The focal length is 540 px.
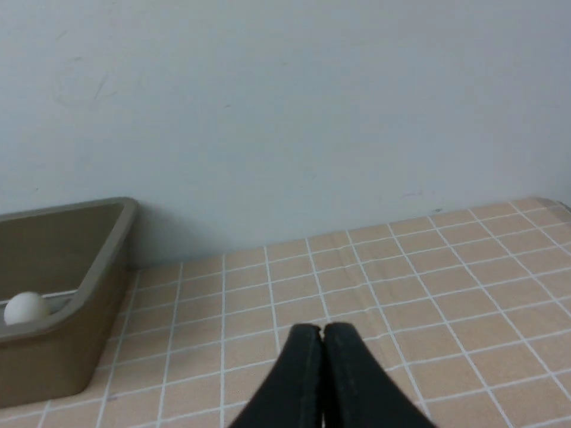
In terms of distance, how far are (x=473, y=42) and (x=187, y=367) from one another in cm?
41.7

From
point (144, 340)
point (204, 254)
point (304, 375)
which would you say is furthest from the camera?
point (204, 254)

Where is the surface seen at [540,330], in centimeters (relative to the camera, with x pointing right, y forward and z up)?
(20.2, 42.1, -9.3)

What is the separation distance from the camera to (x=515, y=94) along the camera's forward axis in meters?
0.572

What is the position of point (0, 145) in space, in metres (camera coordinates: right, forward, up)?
(-0.286, 0.558, 0.069)

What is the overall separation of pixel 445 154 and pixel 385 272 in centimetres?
16.2

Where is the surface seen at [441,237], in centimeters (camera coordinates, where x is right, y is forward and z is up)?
(16.9, 57.8, -2.5)

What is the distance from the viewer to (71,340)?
0.413 meters

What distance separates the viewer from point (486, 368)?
0.395m

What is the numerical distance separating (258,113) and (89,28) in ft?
0.576

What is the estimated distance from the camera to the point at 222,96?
0.553m

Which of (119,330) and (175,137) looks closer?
(119,330)

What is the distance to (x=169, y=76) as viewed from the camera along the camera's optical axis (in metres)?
0.541

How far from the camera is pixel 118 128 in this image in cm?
55.9

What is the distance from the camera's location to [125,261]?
58.4 cm

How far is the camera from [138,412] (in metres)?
0.418

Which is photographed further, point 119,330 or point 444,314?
point 119,330

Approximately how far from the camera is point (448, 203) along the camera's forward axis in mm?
625

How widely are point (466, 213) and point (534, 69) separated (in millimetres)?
168

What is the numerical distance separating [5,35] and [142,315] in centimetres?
29.1

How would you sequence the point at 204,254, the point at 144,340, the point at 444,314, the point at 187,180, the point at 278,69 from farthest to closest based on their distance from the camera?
the point at 204,254 → the point at 187,180 → the point at 278,69 → the point at 144,340 → the point at 444,314

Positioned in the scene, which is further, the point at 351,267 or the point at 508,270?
the point at 351,267

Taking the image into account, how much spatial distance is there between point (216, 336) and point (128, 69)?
271 millimetres
